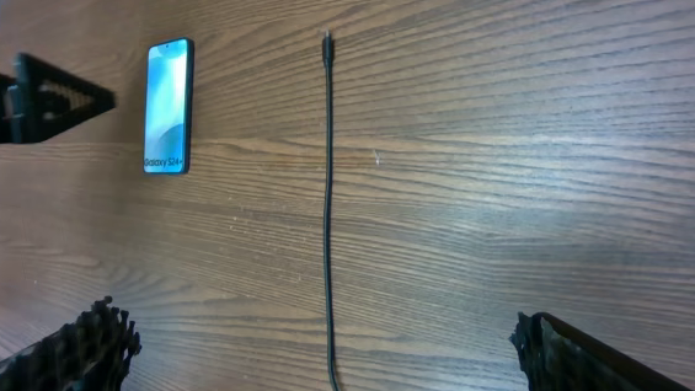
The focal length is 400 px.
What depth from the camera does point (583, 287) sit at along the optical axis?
0.274 metres

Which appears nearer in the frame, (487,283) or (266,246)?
(487,283)

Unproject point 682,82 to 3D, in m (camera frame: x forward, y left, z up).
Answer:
(0.250, -0.206, 0.070)

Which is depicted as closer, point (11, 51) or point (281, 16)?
point (281, 16)

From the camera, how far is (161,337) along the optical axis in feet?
1.547

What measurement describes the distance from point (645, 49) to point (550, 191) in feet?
0.347

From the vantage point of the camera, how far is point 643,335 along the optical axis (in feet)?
0.848

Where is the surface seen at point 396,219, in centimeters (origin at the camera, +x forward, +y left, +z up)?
(33.5, -4.1, -2.0)

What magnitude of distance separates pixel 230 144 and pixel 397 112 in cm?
19.0

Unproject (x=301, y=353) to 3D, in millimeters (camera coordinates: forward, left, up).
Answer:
(378, 43, -148)

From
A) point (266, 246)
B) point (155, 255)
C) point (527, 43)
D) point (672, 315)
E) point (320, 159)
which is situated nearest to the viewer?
point (672, 315)

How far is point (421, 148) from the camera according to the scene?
32.6cm

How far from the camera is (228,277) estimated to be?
1.384 ft

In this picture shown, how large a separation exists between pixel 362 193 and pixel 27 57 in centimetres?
27.9

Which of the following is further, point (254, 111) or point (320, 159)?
point (254, 111)

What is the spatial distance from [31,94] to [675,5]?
0.445 m

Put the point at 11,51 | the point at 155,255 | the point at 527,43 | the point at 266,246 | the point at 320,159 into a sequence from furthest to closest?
the point at 11,51
the point at 155,255
the point at 266,246
the point at 320,159
the point at 527,43

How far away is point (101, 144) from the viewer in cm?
53.6

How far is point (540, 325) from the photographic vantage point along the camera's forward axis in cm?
9.1

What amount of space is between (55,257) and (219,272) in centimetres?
34.5

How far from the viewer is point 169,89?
45.9cm

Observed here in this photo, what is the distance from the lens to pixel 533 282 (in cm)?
28.8

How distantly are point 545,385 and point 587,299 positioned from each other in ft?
0.720
